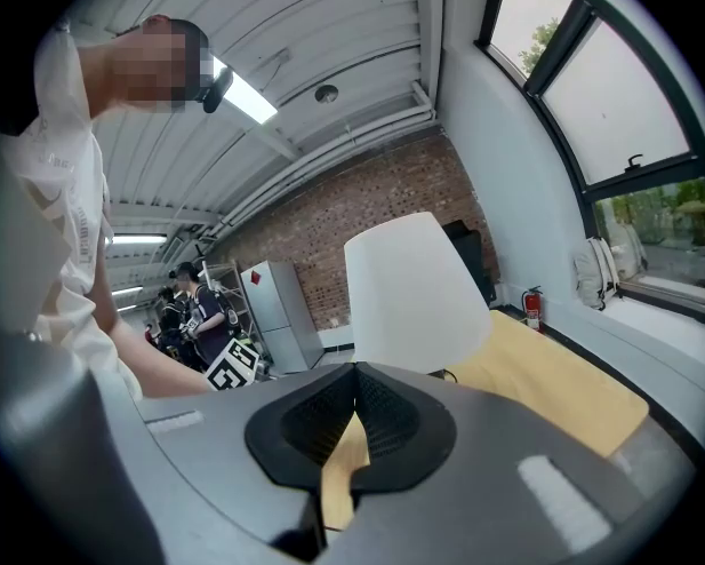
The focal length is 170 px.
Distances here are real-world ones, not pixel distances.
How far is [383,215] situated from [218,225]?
2.622m

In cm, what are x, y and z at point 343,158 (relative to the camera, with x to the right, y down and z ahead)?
(-12.9, -165.4, 200.7)

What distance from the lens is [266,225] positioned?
258.0cm

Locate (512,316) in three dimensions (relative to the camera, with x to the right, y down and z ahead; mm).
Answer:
(1788, 393, 1506)

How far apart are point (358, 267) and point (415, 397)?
0.555 ft

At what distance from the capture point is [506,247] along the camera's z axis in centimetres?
144.5

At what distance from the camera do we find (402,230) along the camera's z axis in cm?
19.5

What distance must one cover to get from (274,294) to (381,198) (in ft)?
5.838

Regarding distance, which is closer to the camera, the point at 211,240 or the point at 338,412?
the point at 338,412

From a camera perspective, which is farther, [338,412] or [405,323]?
[405,323]

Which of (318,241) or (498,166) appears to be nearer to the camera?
(498,166)

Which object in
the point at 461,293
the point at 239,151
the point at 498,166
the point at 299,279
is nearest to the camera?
the point at 461,293

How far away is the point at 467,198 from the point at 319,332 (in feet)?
8.958

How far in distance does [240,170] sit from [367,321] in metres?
2.793

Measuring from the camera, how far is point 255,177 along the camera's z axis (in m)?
2.173

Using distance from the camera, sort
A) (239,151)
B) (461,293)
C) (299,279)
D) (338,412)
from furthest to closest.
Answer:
1. (299,279)
2. (239,151)
3. (461,293)
4. (338,412)

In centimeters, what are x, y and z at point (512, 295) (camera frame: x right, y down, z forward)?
(183.8, 16.6, 156.1)

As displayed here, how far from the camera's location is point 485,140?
3.426 ft

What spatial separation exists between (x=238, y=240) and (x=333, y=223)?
1933 millimetres

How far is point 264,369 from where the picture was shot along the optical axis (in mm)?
278

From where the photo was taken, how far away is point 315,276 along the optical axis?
2454mm

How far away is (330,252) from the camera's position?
2.332 meters

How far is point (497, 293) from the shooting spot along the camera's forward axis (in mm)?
1758
